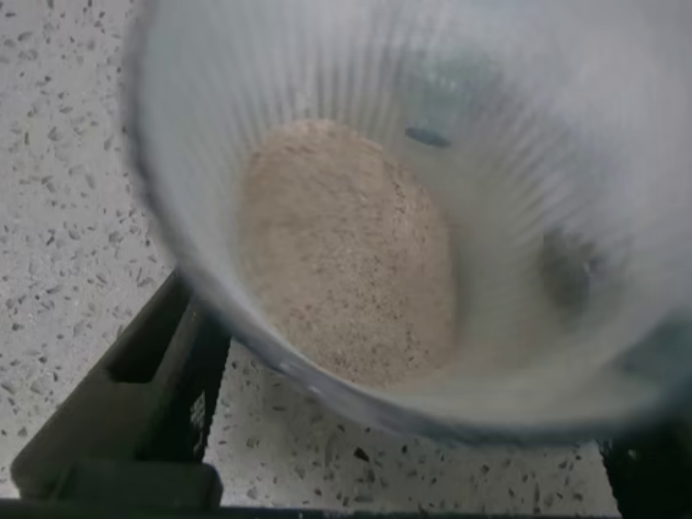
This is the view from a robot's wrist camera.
> depth of the spot at pixel 310,408
Report lengths in m.
I'd say 0.148 metres.
> Calculate the distance from the spot at pixel 413,189 to the spot at pixel 293,417. Report lengths in m.
Approximately 0.084 metres.
> Could you estimate how far the spot at pixel 49,41 is from the camera, in m?
0.167 metres or so.
